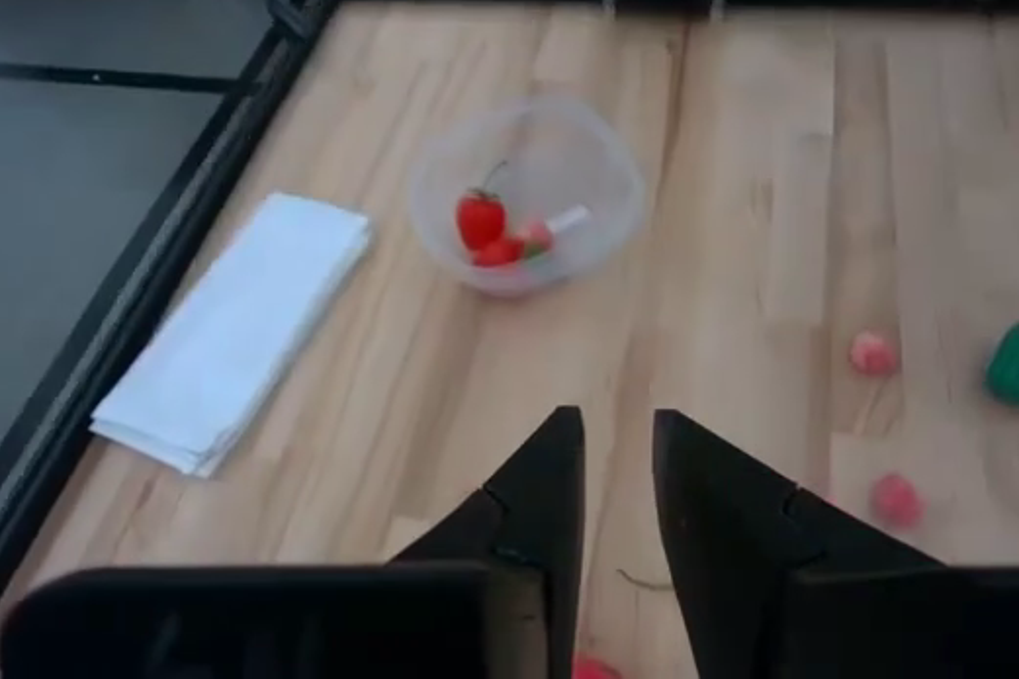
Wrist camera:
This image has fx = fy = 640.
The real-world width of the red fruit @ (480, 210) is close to 3.8 centimetres.
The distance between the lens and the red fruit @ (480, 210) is 48.7 centimetres.
